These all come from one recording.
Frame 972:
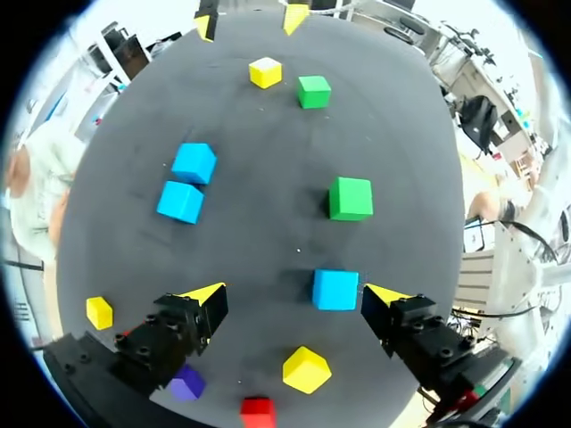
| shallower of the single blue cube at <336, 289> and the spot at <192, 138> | single blue cube at <336, 289> |
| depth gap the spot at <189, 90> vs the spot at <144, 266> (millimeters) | 52 |
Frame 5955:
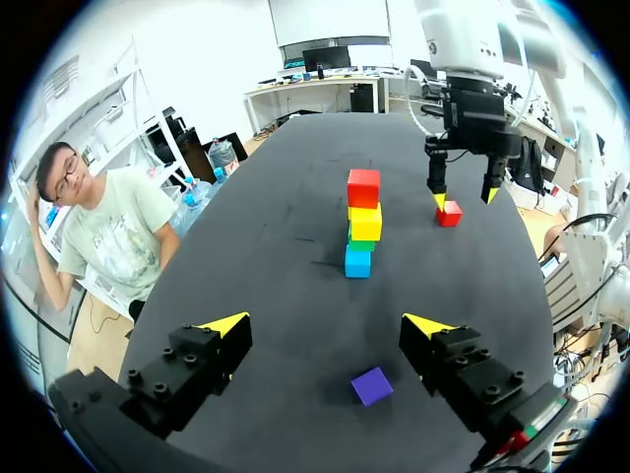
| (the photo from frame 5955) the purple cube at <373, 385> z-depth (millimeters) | 154 |
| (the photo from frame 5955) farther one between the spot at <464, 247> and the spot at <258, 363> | spot at <464, 247> |
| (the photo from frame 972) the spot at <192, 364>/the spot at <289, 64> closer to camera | spot at <192, 364> |
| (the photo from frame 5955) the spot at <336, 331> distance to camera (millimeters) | 220 |
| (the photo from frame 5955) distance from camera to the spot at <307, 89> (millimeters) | 2521 |
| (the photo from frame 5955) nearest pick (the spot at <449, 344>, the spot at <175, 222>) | spot at <449, 344> |
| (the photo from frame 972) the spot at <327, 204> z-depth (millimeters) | 174 |
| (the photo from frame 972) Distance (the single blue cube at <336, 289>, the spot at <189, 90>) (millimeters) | 319 |
